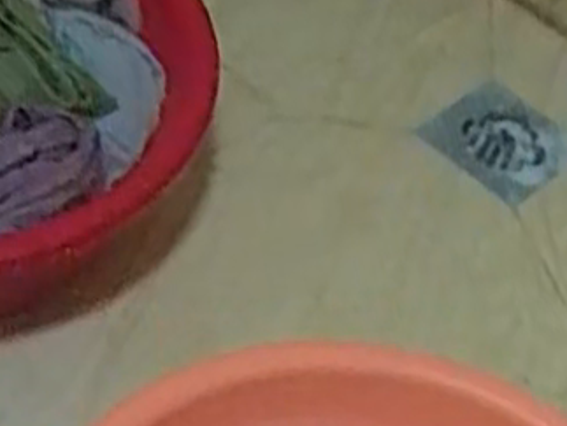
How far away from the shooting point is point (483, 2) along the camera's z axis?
1102mm

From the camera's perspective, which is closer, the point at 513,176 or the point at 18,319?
the point at 18,319

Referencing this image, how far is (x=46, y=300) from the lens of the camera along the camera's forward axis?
0.758 meters

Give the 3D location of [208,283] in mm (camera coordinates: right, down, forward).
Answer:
(-52, 48, 847)

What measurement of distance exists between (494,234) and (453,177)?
0.058 metres

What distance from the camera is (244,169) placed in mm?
934

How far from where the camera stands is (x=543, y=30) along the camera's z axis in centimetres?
112.1

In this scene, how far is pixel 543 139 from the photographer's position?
1.013 meters

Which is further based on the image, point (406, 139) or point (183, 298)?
point (406, 139)

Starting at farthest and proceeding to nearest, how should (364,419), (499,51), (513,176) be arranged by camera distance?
(499,51) → (513,176) → (364,419)

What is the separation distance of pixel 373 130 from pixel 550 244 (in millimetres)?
171

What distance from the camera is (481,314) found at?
872mm

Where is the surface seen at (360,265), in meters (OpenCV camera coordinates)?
(0.054, 0.037, 0.875)

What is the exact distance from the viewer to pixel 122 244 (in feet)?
2.473

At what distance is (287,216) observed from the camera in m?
0.899

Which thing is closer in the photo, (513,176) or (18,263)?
(18,263)

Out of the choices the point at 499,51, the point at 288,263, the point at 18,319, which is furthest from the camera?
the point at 499,51

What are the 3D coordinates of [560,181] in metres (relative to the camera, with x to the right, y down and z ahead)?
(0.218, -0.025, 1.006)

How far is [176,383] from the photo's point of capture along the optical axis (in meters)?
0.657

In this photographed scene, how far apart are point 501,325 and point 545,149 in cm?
19.8

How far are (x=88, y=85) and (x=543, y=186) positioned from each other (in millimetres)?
374

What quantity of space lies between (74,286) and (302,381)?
0.563 ft

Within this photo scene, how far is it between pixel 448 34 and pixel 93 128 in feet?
1.398
